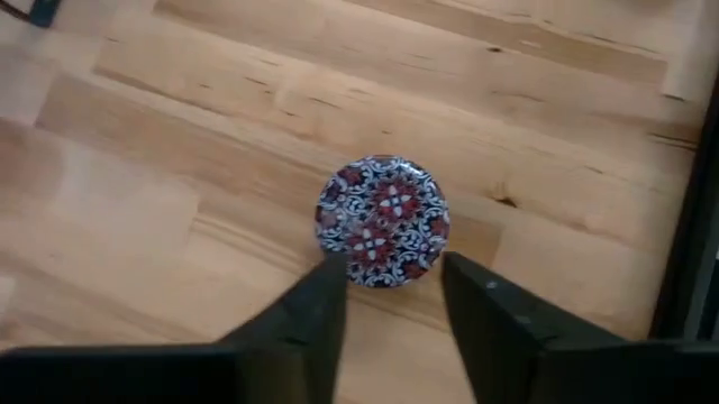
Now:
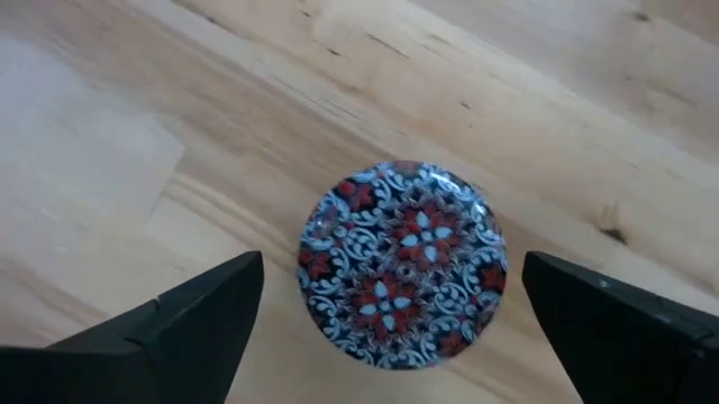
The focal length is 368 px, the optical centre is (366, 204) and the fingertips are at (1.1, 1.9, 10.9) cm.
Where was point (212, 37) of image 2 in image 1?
[207, 119]
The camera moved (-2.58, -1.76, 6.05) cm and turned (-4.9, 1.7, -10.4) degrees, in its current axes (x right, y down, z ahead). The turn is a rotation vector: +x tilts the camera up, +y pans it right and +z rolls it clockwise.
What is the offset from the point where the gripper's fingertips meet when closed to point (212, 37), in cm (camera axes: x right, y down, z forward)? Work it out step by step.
In image 1: (207, 119)
Lens distortion: small
Corrected for the turn = (207, 119) rotated by (4.9, -1.7, 10.4) degrees = (211, 54)
Parallax in y = 54 - 37 = 17 px
Pixels from centre = 54 - 204 = -150 px
Depth = (focal length * move down - pixels from centre * move ahead) / parallax = (368 * (-1.76) - (-150) * 6.05) / 17 = (-647.68 - (-907.5)) / 17 = 259.82 / 17 = 15.3 cm
Right of the camera = (x - centre x) * depth / focal length = (212 - 366) * 15.3 / 368 = -6.4 cm
Down from the camera = (y - centre y) * depth / focal length = (37 - 204) * 15.3 / 368 = -6.9 cm
Offset = (right, down, depth) - fingertips = (-6.4, -6.9, 15.3) - (1.1, 1.9, 10.9) = (-7.5, -8.8, 4.4) cm
Would closing now pinch that exact spot? no
